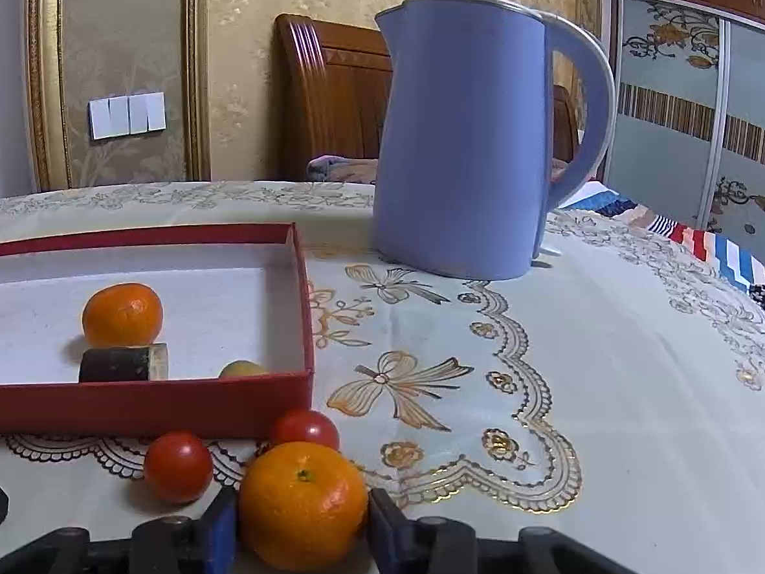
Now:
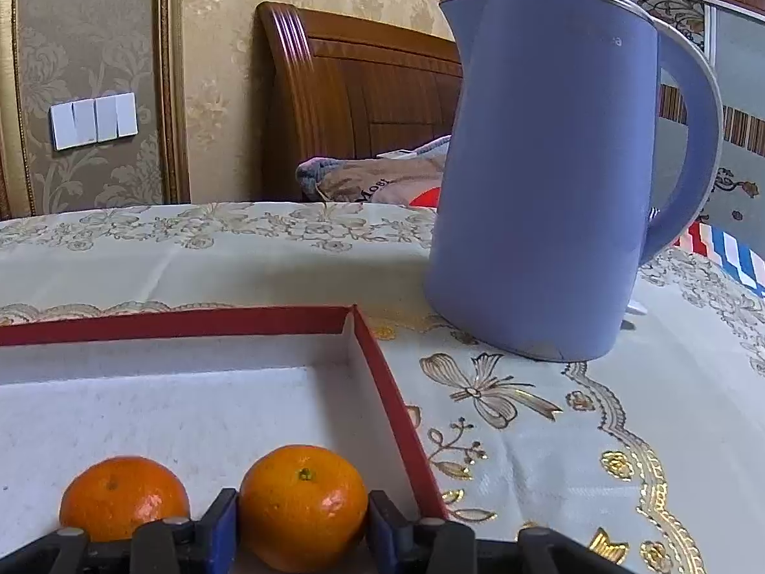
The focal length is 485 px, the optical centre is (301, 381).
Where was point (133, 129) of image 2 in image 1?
[162, 124]
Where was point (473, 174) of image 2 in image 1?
[394, 140]
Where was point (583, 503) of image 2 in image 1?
[444, 345]
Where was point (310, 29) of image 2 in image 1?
[324, 39]
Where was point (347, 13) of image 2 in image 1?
[359, 24]
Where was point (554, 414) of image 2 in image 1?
[441, 302]
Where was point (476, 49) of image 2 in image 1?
[401, 49]
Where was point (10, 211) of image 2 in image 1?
[51, 188]
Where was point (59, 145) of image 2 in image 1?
[95, 136]
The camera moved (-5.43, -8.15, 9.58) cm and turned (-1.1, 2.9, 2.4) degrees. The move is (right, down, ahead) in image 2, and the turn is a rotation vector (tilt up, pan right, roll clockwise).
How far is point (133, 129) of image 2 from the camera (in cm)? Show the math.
Same point in image 1: (162, 124)
Lens distortion: too large to triangulate
Depth ≈ 83.5 cm
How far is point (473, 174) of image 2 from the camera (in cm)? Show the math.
Same point in image 1: (394, 140)
Lens distortion: too large to triangulate
Depth ≈ 26.1 cm
